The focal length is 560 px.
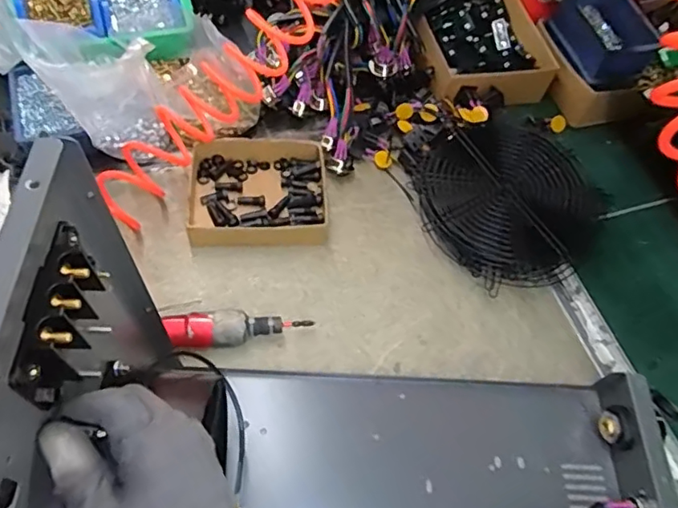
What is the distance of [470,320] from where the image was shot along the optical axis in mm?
675

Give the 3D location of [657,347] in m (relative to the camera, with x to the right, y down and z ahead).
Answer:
(0.386, 0.113, 0.686)

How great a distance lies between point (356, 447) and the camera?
0.591 meters

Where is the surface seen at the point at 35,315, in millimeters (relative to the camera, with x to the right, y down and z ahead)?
(-152, 31, 273)

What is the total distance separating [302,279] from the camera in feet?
2.247

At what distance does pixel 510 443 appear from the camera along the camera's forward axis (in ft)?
2.010

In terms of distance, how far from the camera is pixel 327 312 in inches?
26.21

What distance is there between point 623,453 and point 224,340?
434mm

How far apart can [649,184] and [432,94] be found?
1.115 feet

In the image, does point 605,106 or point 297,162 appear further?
point 605,106

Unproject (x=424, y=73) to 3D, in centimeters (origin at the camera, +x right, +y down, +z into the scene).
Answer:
(12.7, -27.2, 83.9)

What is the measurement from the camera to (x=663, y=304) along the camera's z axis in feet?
2.343

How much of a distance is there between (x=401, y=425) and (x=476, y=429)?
82mm

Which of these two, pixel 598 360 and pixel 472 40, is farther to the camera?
pixel 472 40

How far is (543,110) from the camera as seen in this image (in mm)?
880

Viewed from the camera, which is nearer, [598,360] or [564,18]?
[598,360]

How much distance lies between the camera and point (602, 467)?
0.606 metres

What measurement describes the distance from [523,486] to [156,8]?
0.799 meters

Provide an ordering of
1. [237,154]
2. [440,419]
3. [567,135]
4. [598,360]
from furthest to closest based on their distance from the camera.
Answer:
[567,135]
[237,154]
[598,360]
[440,419]

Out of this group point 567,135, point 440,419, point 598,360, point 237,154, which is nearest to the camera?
point 440,419

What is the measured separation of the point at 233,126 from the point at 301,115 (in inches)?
3.94

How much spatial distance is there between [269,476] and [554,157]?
533 mm

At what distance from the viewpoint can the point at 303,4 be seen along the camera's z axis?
612 mm
